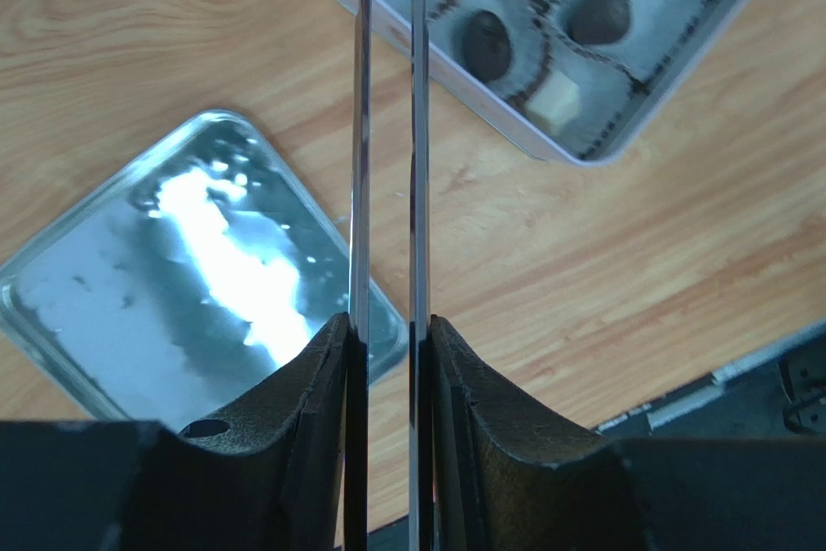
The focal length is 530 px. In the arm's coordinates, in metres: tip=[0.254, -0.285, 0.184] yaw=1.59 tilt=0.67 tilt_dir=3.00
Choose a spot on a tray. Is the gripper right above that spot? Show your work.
Tray: at (176, 286)
Where the gripper would land: (356, 230)
Gap right in the image ≈ -0.108 m
Gap up in the image ≈ -0.033 m
Image right, in the arm's axes = (cos(yaw), sin(yaw)) = (cos(1.59), sin(1.59)) = (-0.019, 1.000)
Image up, in the arm's axes = (-sin(yaw), cos(yaw)) = (-1.000, -0.019)
Move = gap right × image right + gap up × image up = -0.108 × (-0.019, 1.000) + (-0.033) × (-1.000, -0.019) = (0.035, -0.107) m
Target = tip + move = (0.254, -0.285) + (0.035, -0.107) = (0.289, -0.392) m
Distance to move = √(0.035² + (-0.107)²) = 0.113 m
Lined up (within 0.02 m)? 0.113 ≥ 0.02, so no
